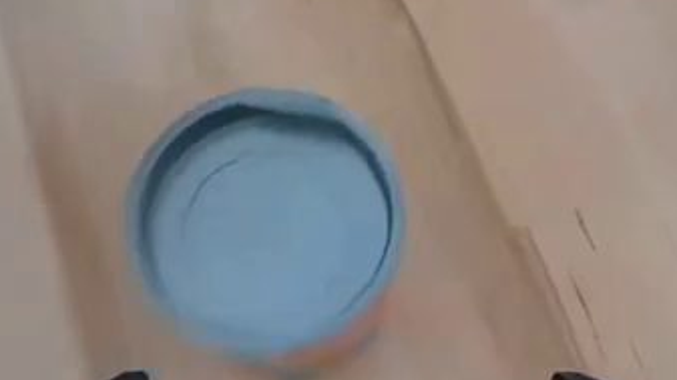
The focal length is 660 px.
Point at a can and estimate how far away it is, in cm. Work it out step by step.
Position in the image: (266, 236)
Endpoints: (172, 127), (361, 316)
Size in pixels = sqrt((361 - 172)**2 + (316 - 127)**2) = 267 px
Physical size ~ 6.2 cm
Depth = focal length * physical size / size in pixels = 660 * 6.2 / 267 = 15.3 cm
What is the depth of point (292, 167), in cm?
15.1
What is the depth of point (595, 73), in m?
0.212
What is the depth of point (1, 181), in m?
0.219
